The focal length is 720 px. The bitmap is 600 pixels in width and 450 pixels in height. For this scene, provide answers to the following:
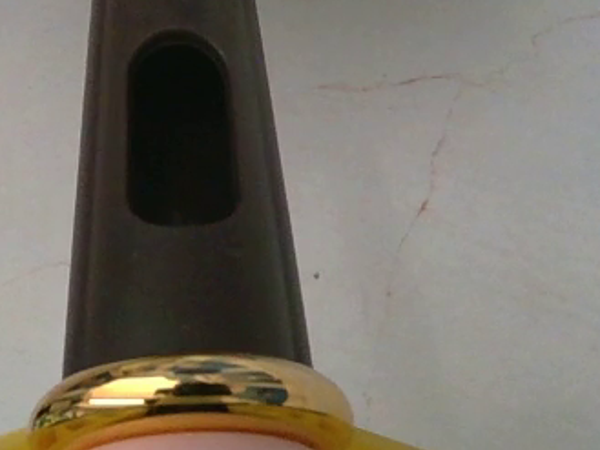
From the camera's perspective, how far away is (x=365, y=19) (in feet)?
0.653

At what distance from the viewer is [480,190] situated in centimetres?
17.7

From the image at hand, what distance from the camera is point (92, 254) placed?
0.235 ft

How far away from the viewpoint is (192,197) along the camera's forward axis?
0.078m

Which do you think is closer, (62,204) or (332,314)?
(332,314)

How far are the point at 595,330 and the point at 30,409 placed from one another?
0.468 ft

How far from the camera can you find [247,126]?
0.080m

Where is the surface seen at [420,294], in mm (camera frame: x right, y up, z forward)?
(27, -16, 174)

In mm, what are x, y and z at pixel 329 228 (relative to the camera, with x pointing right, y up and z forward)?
(7, -1, 184)

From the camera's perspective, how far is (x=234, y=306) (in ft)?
0.225

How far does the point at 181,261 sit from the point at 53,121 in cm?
16.7

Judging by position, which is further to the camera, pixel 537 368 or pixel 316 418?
pixel 537 368

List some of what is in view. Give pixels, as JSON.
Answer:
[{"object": "gold ring", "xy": [194, 401]}]

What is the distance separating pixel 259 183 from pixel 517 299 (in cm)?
10.7

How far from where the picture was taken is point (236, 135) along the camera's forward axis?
0.079 m

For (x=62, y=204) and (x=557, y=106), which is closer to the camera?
(x=557, y=106)

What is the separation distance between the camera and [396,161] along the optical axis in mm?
185

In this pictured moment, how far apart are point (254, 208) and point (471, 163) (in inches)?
4.53
